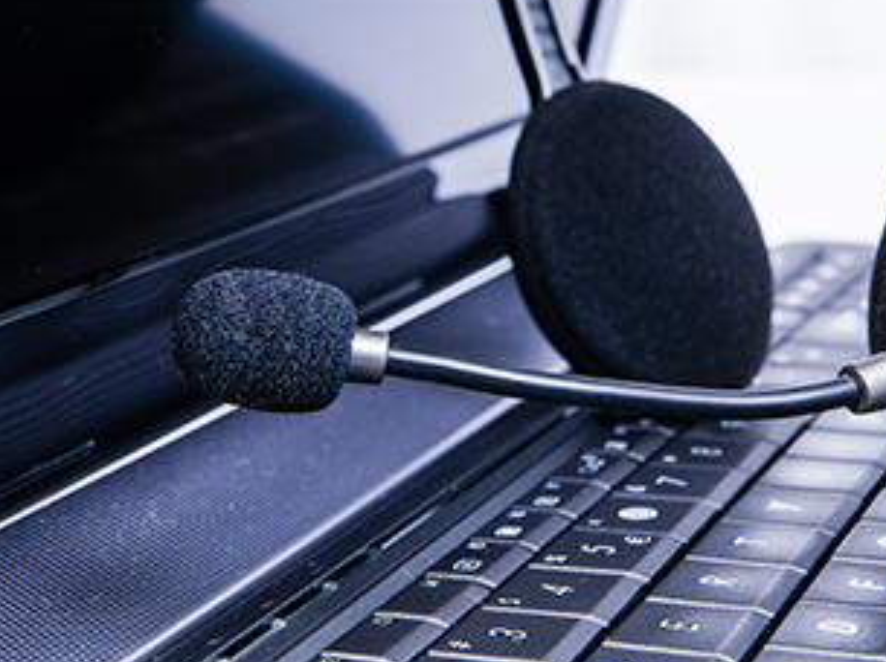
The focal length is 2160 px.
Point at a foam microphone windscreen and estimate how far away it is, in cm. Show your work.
Location: (265, 341)
Endpoints: (175, 329), (350, 349)
Span in the image = √((350 - 175)² + (349 - 329)²) = 176 px
Real span ≈ 2.5 cm
Distance = focal length × real span / span in the image = 2160 × 2.5 / 176 = 30.7 cm
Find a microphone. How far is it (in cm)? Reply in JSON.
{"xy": [329, 349], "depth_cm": 30.4}
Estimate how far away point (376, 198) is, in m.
0.400
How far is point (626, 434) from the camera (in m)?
0.373
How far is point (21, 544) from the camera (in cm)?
31.6
